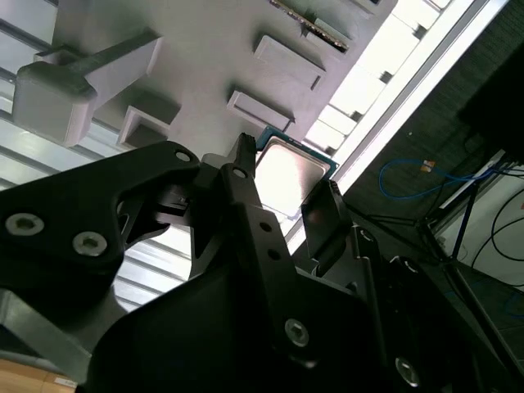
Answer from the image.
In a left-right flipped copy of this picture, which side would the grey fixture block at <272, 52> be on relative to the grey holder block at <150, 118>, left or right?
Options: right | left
left
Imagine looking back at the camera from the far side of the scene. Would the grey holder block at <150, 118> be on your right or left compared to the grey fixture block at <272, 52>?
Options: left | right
right
